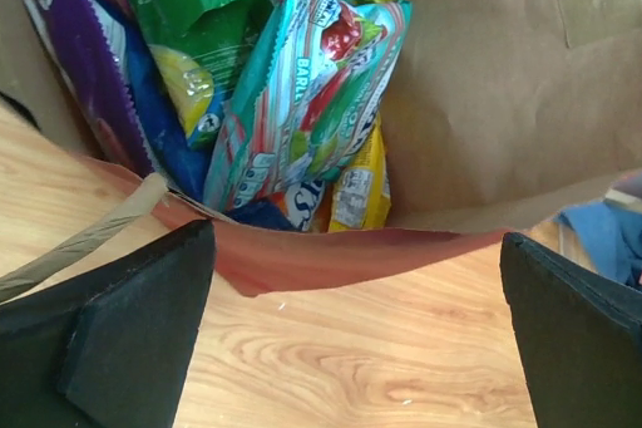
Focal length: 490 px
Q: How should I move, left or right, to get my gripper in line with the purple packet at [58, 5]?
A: left
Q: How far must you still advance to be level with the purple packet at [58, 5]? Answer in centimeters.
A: 9.3
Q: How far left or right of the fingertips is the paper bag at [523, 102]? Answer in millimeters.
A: 98 to the right
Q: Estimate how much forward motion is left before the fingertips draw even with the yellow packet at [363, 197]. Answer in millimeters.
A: 126
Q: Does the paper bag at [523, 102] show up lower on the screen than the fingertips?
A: no
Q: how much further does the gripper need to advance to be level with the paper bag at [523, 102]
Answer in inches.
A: 5.7
